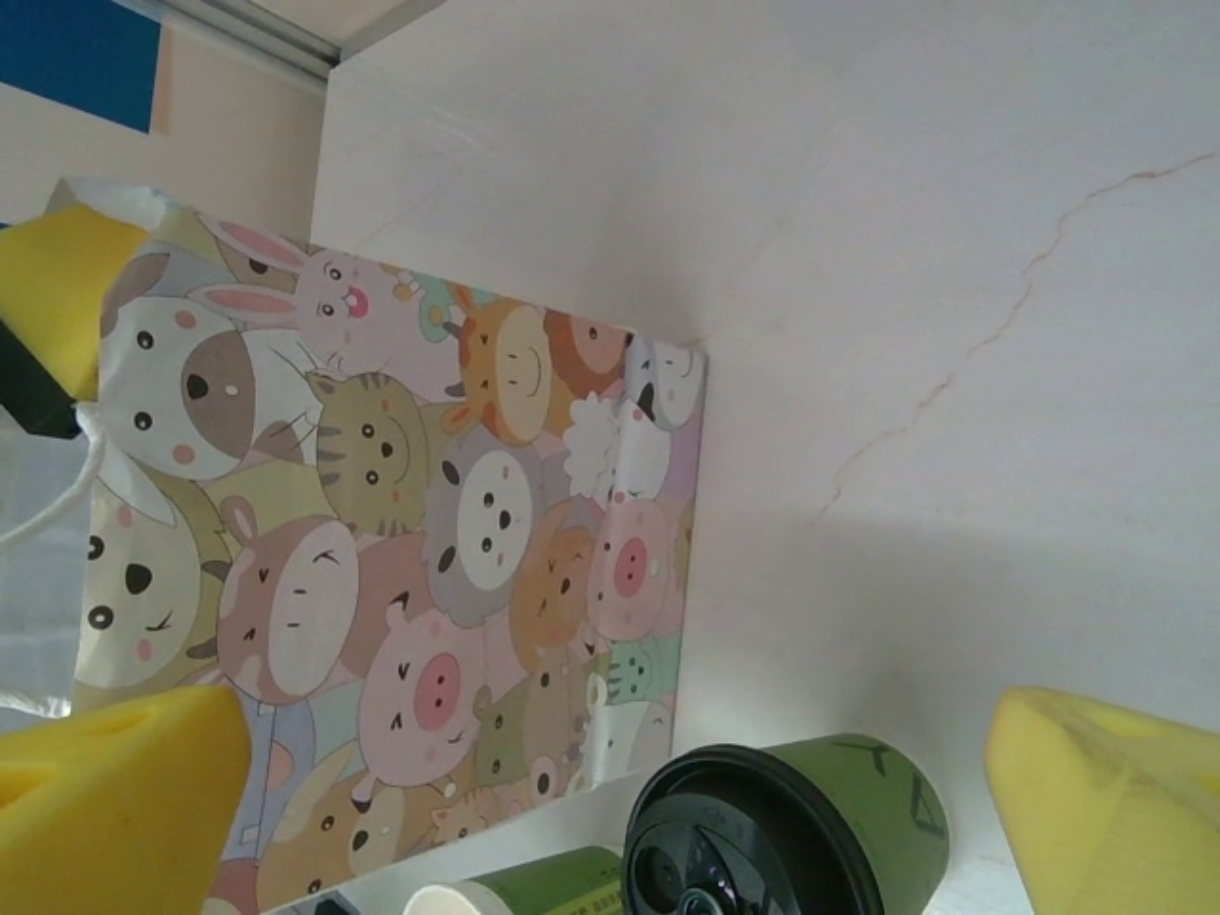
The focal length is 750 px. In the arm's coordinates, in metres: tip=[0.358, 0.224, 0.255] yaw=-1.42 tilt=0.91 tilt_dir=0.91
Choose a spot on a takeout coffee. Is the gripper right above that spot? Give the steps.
Takeout coffee: pixel (801, 835)
Going straight down, the gripper lands at: (1052, 621)
Error right in the picture ≈ -0.044 m
Error up in the picture ≈ -0.056 m
Picture right, in the arm's axes = (cos(yaw), sin(yaw)) = (cos(-1.42), sin(-1.42)) = (0.150, -0.989)
Picture up, in the arm's axes = (-sin(yaw), cos(yaw)) = (0.989, 0.150)
Move = error right × picture right + error up × picture up = -0.044 × (0.150, -0.989) + (-0.056) × (0.989, 0.150) = (-0.062, 0.035) m
New position = tip + move = (0.358, 0.224) + (-0.062, 0.035) = (0.296, 0.259) m
Distance to move = √((-0.062)² + 0.035²) = 0.071 m
Lined up (within 0.02 m)? 0.071 ≥ 0.02, so no
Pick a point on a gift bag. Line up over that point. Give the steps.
Gift bag: pixel (439, 570)
Going straight down, the gripper lands at: (1052, 621)
Error right in the picture ≈ -0.156 m
Error up in the picture ≈ 0.018 m
Picture right, in the arm's axes = (cos(yaw), sin(yaw)) = (cos(-1.42), sin(-1.42)) = (0.150, -0.989)
Picture up, in the arm's axes = (-sin(yaw), cos(yaw)) = (0.989, 0.150)
Move = error right × picture right + error up × picture up = -0.156 × (0.150, -0.989) + 0.018 × (0.989, 0.150) = (-0.006, 0.157) m
New position = tip + move = (0.358, 0.224) + (-0.006, 0.157) = (0.352, 0.381) m
Distance to move = √((-0.006)² + 0.157²) = 0.157 m
Lined up to begin with (within 0.02 m)? 0.157 ≥ 0.02, so no
